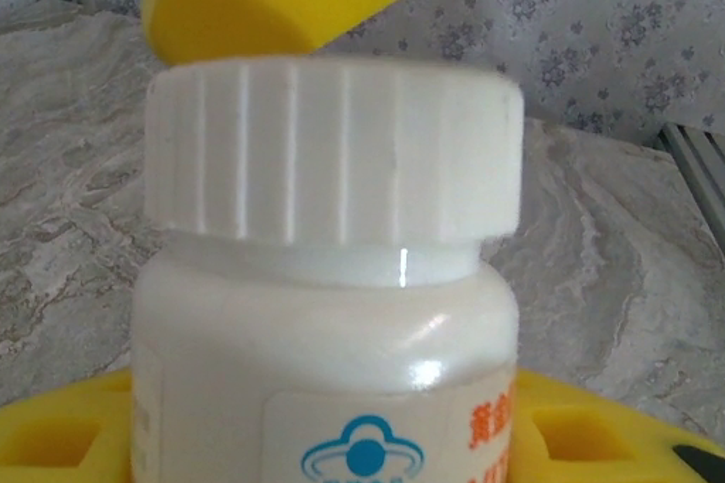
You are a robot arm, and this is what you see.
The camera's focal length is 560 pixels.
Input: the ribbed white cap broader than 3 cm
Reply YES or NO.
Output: NO
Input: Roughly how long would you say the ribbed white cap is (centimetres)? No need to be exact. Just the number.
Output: 4
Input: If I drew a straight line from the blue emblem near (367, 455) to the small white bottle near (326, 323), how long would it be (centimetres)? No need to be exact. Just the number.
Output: 1
